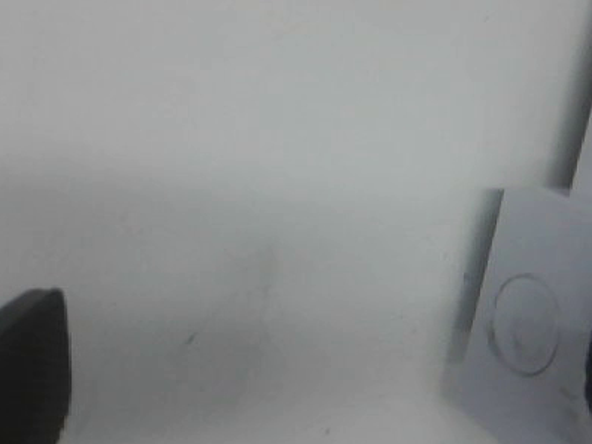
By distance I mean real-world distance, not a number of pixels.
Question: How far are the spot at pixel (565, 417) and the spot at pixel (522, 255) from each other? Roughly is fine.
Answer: about 0.06 m

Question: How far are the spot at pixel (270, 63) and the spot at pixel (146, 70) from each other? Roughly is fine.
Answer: about 0.04 m

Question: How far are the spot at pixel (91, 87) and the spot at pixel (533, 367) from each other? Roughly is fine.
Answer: about 0.19 m

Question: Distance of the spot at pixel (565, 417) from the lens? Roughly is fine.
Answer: about 0.27 m

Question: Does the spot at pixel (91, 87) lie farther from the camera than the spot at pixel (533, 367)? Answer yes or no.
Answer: no

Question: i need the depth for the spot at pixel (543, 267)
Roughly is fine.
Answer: about 0.28 m

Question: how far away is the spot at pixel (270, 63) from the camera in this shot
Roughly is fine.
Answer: about 0.26 m

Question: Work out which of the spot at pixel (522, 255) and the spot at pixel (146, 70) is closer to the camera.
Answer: the spot at pixel (146, 70)

